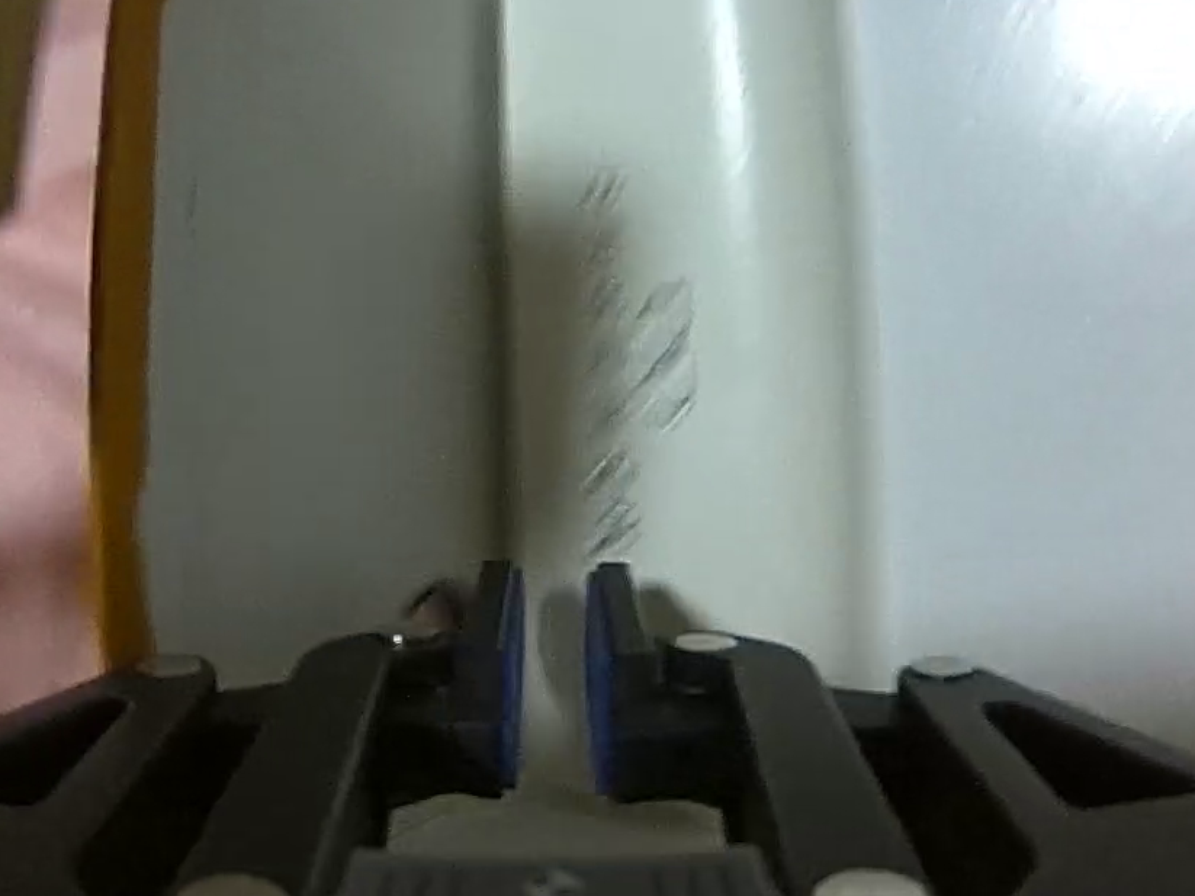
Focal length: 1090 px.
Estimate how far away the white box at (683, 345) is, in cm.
18.8
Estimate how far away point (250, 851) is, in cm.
6.1
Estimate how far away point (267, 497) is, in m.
0.14
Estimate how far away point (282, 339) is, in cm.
14.4
